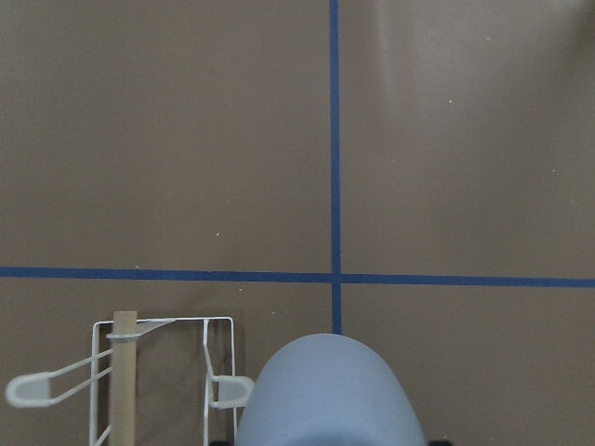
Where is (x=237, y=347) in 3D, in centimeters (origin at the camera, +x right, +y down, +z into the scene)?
(-6.1, 12.3, 43.5)

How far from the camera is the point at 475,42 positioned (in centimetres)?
53.2

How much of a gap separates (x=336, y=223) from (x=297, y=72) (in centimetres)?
18.0

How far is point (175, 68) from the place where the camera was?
0.478 m

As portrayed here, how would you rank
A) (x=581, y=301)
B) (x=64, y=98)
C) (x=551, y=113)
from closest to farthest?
1. (x=64, y=98)
2. (x=581, y=301)
3. (x=551, y=113)

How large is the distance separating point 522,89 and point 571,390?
1.163 ft

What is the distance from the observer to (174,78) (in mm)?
475

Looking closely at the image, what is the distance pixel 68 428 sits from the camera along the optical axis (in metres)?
0.404

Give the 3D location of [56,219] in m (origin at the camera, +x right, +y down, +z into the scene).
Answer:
(-0.243, -0.005, 0.435)

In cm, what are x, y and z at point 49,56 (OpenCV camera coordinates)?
(-26.6, -18.1, 46.2)

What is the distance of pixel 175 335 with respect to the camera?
1.406ft

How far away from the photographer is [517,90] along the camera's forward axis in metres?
0.529

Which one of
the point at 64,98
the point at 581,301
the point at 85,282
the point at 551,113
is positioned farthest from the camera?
the point at 551,113

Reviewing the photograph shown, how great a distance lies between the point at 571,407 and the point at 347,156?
1.207ft

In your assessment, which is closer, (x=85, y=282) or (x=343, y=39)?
(x=85, y=282)

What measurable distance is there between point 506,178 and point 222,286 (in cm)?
34.8

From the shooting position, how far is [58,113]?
453mm

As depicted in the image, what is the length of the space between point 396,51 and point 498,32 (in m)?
0.140

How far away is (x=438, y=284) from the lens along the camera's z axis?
47.3 centimetres

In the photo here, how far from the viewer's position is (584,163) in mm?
523

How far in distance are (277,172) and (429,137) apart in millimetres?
184

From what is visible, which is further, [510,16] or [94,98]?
[510,16]
